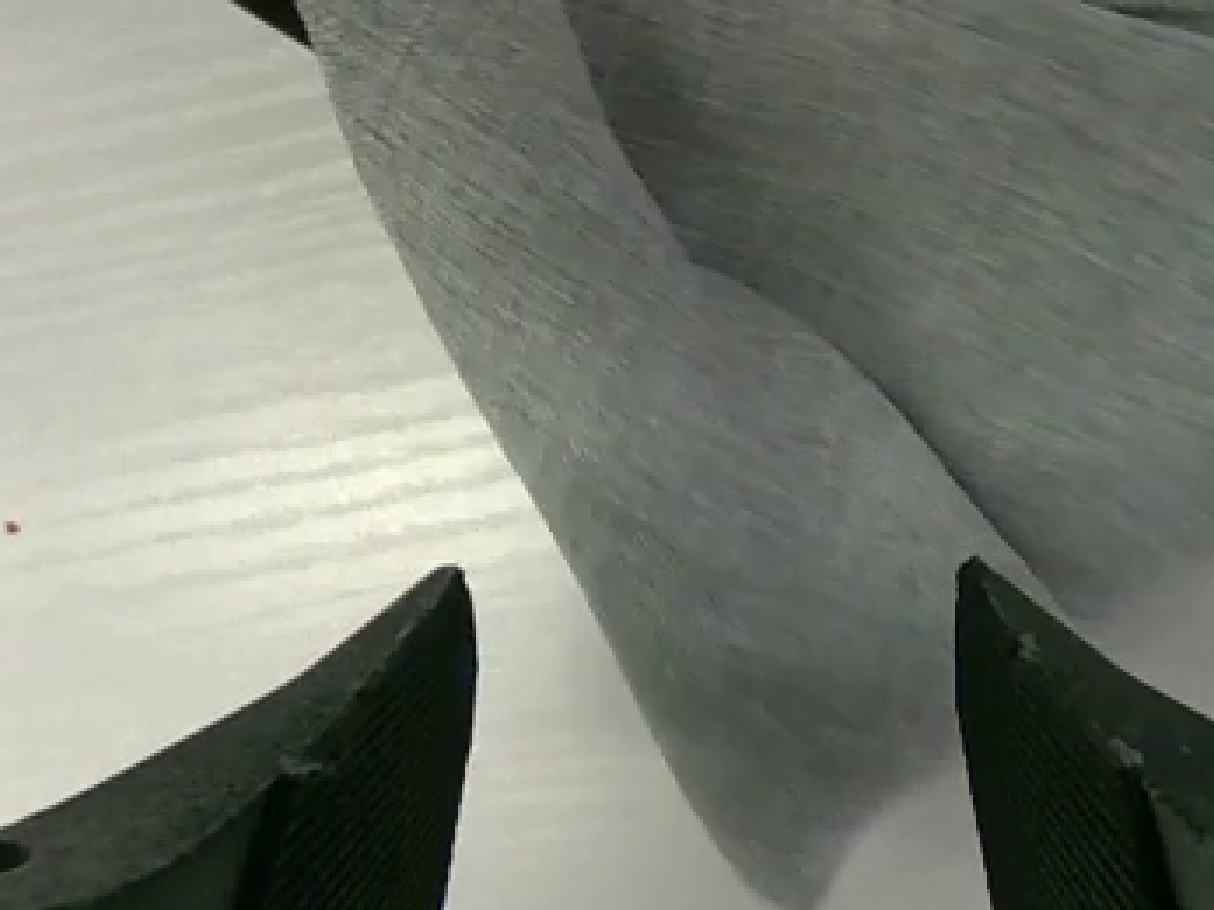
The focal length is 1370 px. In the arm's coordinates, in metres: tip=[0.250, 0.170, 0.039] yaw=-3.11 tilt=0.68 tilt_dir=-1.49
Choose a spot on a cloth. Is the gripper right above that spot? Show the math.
Cloth: pixel (984, 71)
Spot straight below the gripper: (715, 561)
Offset right in the image ≈ 0.034 m
Offset up in the image ≈ 0.059 m
Image right, in the arm's axes = (cos(yaw), sin(yaw)) = (cos(-3.11), sin(-3.11)) = (-1.000, -0.032)
Image up, in the arm's axes = (-sin(yaw), cos(yaw)) = (0.032, -1.000)
Move = offset right × image right + offset up × image up = 0.034 × (-1.000, -0.032) + 0.059 × (0.032, -1.000) = (-0.032, -0.060) m
New position = tip + move = (0.250, 0.170) + (-0.032, -0.060) = (0.218, 0.110) m
Distance to move = √((-0.032)² + (-0.060)²) = 0.068 m
Lined up (within 0.02 m)? 0.068 ≥ 0.02, so no
